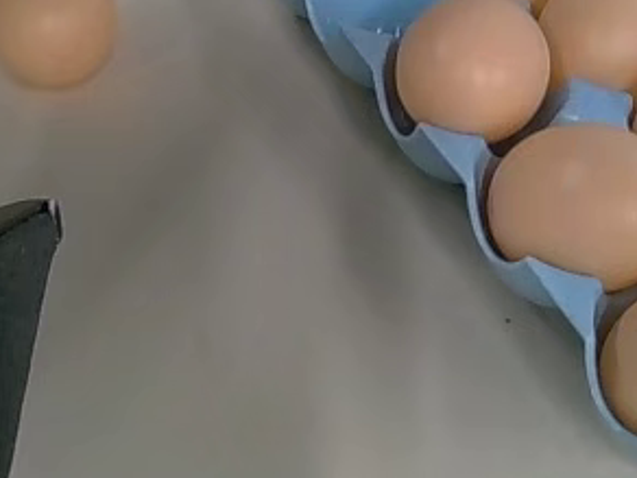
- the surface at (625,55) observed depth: 0.23 m
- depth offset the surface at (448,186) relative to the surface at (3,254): 0.17 m
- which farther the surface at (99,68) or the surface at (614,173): the surface at (99,68)
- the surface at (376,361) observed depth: 0.21 m
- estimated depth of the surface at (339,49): 0.26 m
